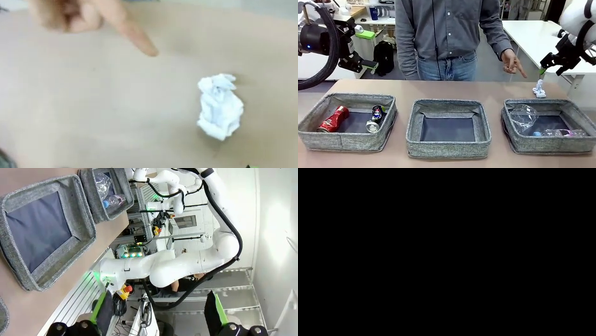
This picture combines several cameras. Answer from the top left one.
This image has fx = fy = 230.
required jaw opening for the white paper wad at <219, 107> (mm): 49
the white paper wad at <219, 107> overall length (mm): 76
